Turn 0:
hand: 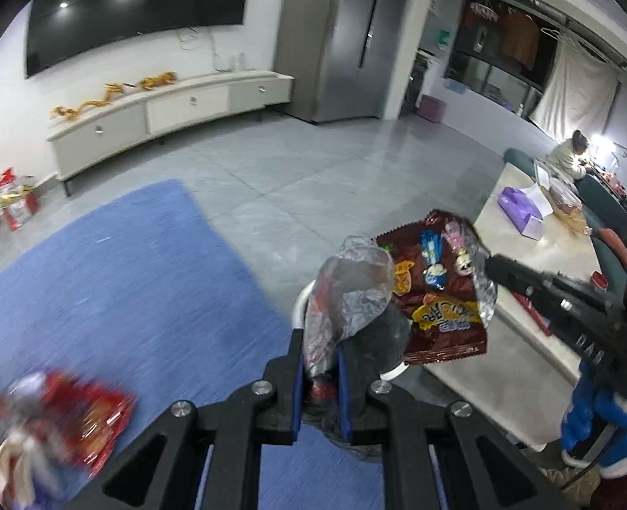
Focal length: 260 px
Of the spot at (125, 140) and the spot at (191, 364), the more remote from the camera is the spot at (125, 140).
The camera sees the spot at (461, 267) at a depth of 15cm.
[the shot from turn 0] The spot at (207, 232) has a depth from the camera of 28cm.
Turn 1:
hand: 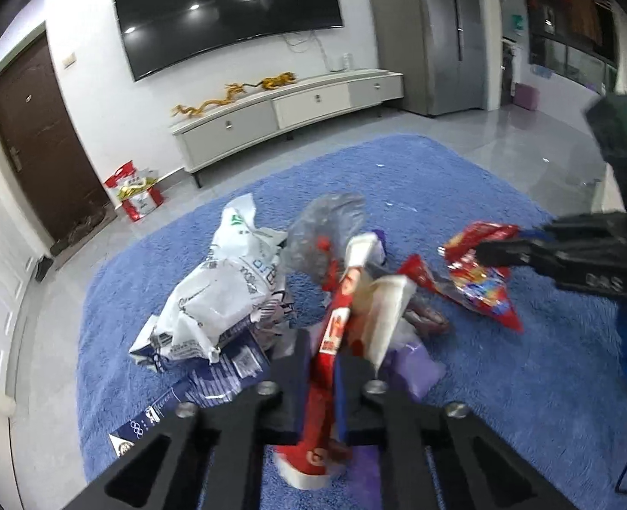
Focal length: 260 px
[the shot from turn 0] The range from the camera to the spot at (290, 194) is 119cm.
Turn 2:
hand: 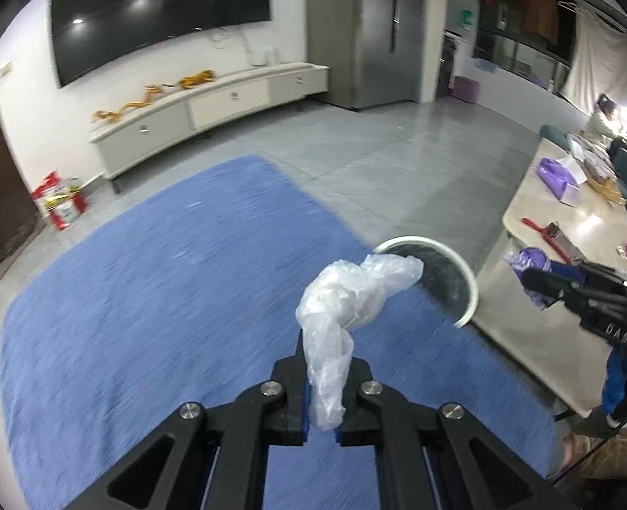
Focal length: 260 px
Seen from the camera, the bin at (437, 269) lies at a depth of 58cm.
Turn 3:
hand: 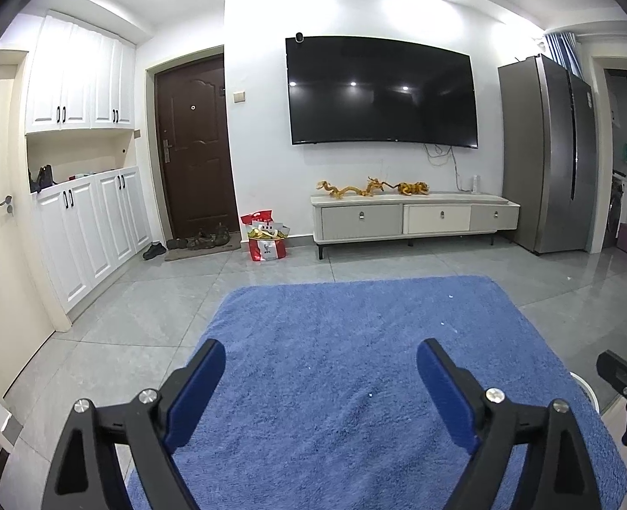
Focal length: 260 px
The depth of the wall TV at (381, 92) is 167cm.
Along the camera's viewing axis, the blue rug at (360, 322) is 43cm out.
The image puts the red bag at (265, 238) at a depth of 191cm.
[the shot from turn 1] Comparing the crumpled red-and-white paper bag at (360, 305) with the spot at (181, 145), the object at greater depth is the spot at (181, 145).
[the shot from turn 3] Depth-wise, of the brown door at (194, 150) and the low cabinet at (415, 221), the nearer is the low cabinet.
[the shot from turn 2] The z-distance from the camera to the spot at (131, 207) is 118cm.
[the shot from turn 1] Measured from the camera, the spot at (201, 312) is 13cm away.
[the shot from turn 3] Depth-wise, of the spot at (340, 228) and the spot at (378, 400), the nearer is the spot at (378, 400).
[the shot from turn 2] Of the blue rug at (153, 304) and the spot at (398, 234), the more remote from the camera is the spot at (398, 234).
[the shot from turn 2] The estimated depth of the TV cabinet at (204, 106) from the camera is 139cm.
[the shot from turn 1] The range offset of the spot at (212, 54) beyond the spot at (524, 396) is 115cm.
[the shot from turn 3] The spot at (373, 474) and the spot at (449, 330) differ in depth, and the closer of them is the spot at (373, 474).
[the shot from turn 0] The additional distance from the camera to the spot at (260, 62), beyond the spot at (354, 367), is 168cm.
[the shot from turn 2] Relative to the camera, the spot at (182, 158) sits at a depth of 147cm.
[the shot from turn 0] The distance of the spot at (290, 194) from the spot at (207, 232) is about 94cm.
